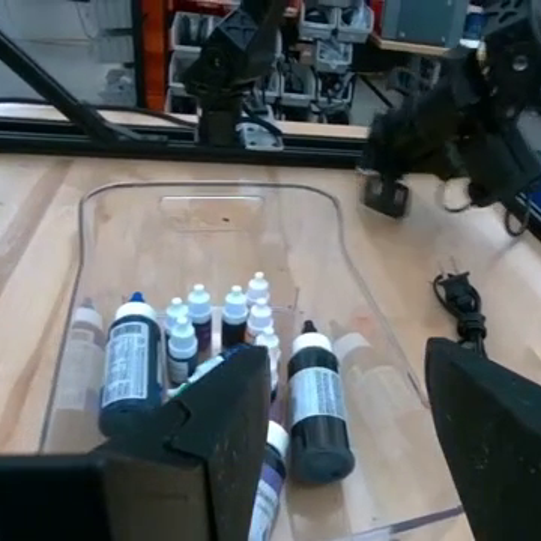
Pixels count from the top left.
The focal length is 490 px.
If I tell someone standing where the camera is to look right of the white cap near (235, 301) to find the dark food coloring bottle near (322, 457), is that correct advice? yes
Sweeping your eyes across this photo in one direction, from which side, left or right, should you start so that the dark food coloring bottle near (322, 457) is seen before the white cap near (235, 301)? right
